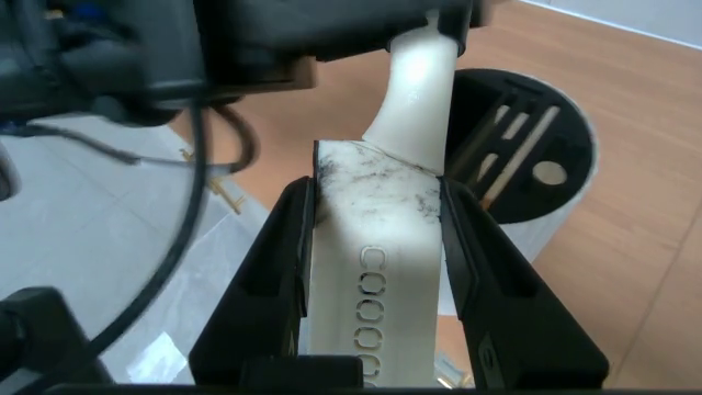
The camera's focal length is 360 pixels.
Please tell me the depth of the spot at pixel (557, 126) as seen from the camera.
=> 26.0 centimetres
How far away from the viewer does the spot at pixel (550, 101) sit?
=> 27.1 centimetres
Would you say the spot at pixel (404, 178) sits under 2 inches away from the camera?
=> Nope
